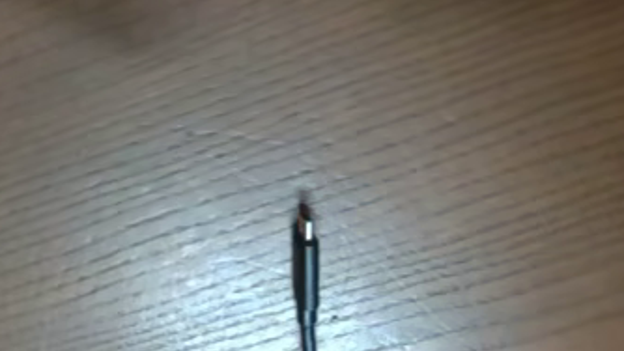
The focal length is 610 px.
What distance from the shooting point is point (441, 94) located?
181mm

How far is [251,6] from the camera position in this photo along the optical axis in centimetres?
16.9

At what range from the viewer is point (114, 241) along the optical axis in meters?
0.184

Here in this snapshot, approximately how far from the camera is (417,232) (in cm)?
19.3

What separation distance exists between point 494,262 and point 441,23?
0.078 m

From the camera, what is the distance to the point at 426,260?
196 millimetres

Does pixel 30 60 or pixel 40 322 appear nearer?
pixel 30 60

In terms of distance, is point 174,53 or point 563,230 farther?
point 563,230

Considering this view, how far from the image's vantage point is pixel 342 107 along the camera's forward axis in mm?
179

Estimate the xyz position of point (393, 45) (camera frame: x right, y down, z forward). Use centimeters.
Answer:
(2.3, -3.7, 17.6)

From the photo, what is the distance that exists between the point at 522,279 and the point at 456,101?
0.065m

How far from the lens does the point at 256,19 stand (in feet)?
0.558

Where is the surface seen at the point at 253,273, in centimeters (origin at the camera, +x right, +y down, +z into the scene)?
(-1.9, 3.1, 19.1)

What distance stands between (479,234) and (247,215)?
0.074 metres

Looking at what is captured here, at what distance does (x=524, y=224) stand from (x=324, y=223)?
0.064m

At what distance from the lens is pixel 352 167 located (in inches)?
7.27

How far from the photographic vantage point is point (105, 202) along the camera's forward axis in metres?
0.180

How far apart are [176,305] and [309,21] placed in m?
0.097

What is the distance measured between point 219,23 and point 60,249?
0.276 ft

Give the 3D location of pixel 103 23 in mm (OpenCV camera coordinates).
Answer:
(-57, -42, 166)

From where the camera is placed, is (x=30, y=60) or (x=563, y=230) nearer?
(x=30, y=60)
